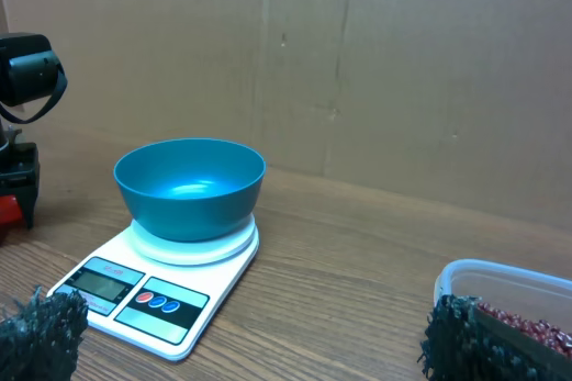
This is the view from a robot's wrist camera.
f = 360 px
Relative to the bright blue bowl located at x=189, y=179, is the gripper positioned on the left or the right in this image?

right

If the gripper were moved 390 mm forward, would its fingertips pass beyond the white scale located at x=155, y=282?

yes

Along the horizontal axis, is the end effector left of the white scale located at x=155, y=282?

no

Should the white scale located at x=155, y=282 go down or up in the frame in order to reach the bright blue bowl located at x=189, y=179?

up

